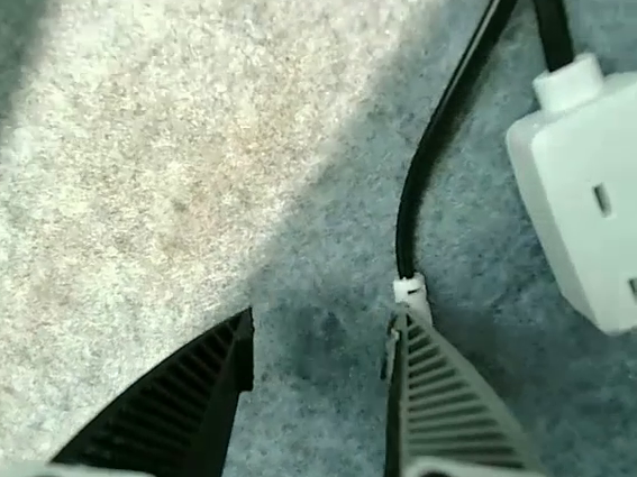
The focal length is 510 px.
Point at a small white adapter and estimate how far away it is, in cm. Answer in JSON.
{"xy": [573, 149], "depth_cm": 9.6}
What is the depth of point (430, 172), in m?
0.119
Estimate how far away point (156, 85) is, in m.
0.119
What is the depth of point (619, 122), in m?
0.094
